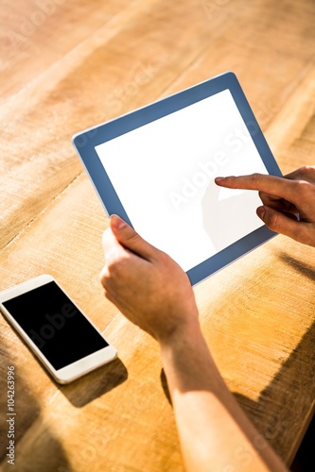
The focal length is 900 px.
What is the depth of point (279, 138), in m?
1.321
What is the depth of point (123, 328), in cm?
102.4
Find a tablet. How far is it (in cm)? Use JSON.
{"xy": [183, 174], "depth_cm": 103.4}
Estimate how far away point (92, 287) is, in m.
1.065
